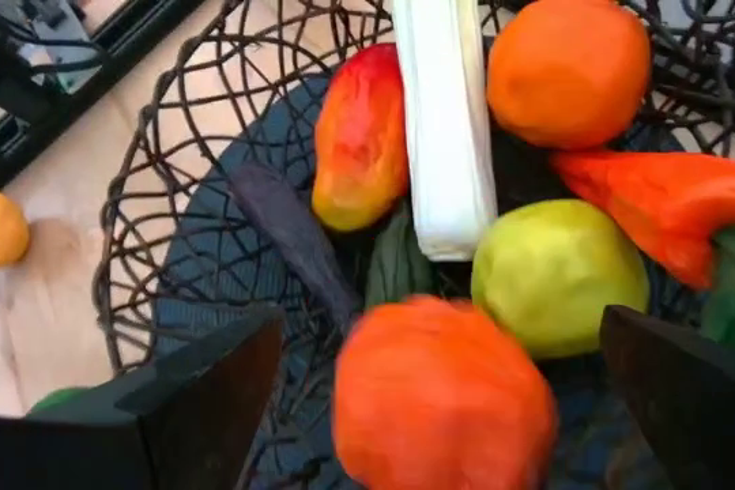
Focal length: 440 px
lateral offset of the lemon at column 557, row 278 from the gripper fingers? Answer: Right: 50 millimetres
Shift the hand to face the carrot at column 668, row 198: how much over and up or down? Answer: Right: 77 millimetres; up: 21 millimetres
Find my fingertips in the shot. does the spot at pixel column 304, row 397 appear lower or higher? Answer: Lower
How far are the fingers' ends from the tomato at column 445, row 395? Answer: 39 millimetres
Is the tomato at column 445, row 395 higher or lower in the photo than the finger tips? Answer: Lower
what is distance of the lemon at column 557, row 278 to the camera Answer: 168 millimetres
